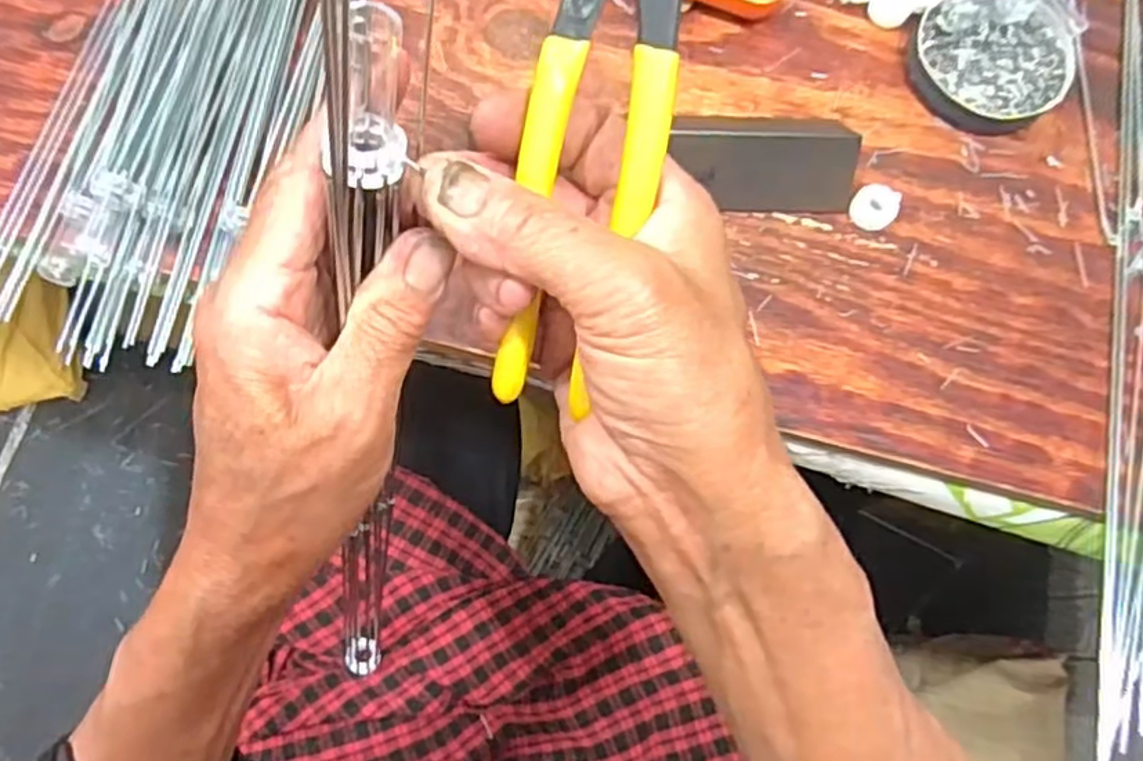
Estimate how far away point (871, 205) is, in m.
0.411
